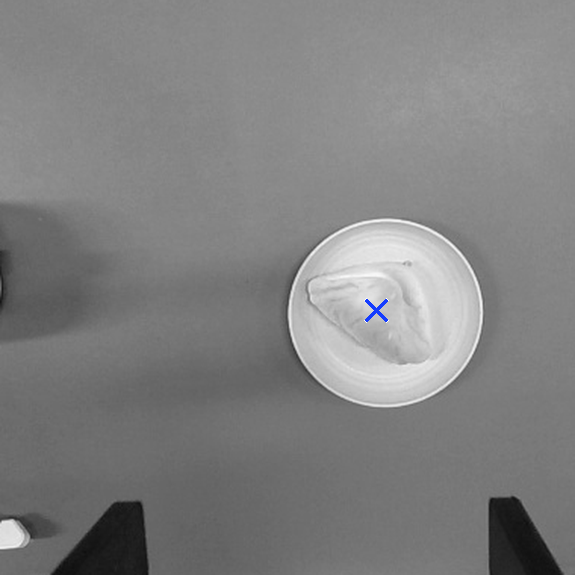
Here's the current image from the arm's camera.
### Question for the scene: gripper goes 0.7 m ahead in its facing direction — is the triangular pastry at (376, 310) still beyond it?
Nope

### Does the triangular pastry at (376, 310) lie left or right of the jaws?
Right

